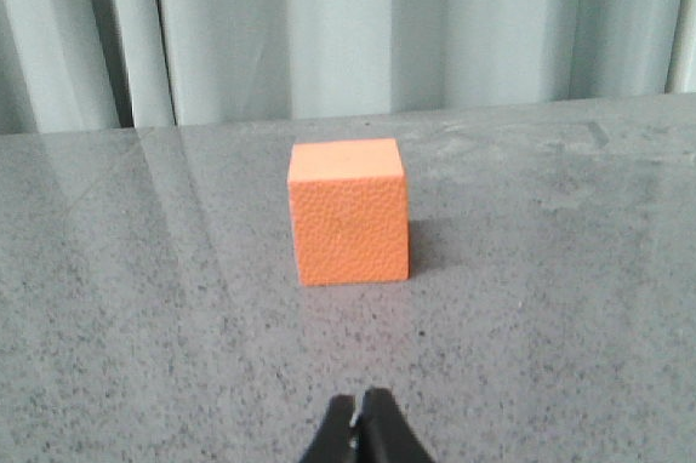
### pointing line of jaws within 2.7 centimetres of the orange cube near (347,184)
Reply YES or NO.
YES

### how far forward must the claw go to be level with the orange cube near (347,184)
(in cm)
19.3

